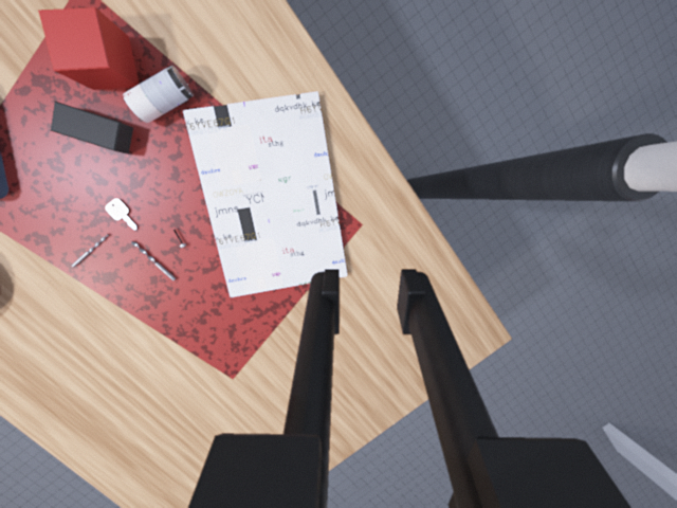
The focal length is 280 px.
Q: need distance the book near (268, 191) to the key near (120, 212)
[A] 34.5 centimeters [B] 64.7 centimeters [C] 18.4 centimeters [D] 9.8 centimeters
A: C
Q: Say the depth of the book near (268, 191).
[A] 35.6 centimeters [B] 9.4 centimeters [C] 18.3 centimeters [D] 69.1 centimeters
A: A
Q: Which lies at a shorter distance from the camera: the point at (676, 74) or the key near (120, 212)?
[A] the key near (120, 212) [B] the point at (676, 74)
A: A
